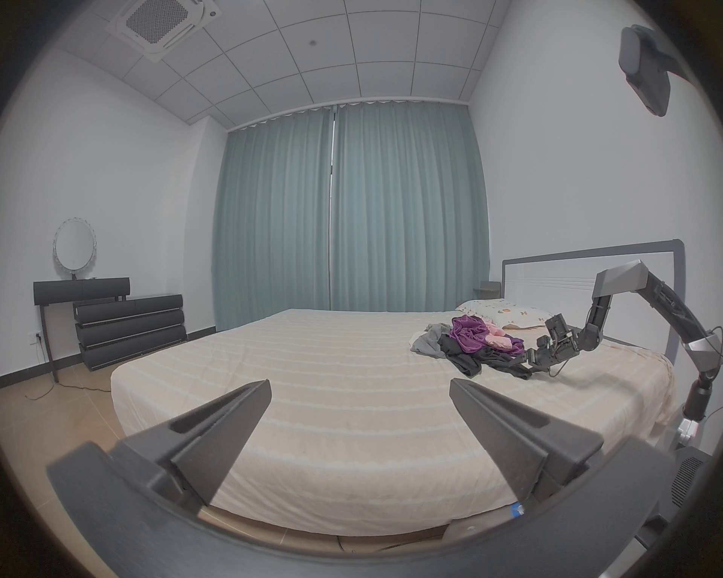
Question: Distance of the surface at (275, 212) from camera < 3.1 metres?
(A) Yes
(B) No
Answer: A

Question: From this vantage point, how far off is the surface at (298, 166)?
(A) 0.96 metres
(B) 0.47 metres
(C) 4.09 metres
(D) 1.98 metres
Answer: D

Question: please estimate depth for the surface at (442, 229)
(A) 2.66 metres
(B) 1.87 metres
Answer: B

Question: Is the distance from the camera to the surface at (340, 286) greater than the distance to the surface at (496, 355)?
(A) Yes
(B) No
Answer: A

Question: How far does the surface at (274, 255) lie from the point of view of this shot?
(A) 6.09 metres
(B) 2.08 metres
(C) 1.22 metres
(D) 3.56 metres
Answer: B

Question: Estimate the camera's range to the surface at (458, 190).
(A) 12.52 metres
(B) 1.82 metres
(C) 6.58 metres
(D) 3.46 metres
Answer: B

